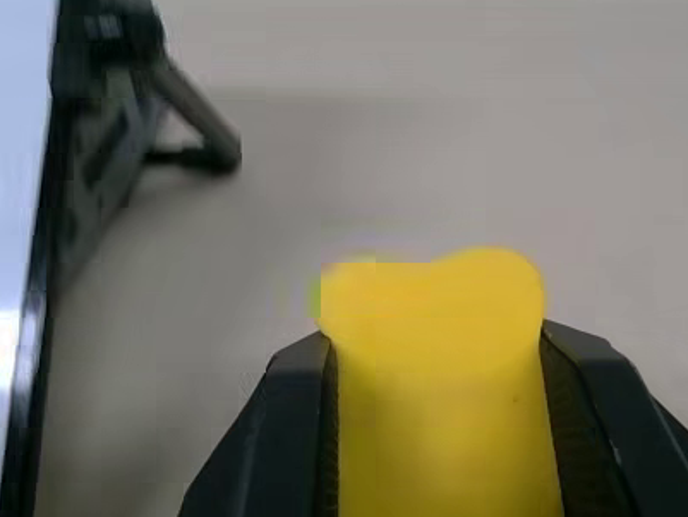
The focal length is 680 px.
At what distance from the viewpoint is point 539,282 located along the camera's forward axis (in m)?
0.098

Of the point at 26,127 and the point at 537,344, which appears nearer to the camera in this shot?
the point at 537,344

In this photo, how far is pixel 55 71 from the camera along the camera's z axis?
0.477ft

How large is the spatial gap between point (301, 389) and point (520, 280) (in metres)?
0.039

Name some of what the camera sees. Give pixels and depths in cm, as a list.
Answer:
- yellow eraser (443,395): 9.1 cm

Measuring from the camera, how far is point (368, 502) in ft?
0.280

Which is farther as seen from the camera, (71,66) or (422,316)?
(71,66)

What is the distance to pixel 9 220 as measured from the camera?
0.142 metres

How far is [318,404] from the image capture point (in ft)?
0.248

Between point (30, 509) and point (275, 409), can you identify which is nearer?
point (275, 409)

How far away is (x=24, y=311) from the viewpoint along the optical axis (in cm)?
13.5

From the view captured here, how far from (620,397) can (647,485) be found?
0.49 inches

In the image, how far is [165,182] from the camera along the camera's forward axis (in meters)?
0.238

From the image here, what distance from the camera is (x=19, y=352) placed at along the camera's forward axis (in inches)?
5.23

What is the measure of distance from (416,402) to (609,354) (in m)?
0.026

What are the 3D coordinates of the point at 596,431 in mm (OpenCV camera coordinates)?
(26, 18, 69)

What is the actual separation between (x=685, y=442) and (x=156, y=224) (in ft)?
0.600

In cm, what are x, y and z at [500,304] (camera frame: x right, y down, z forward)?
(2.2, 0.7, 9.7)
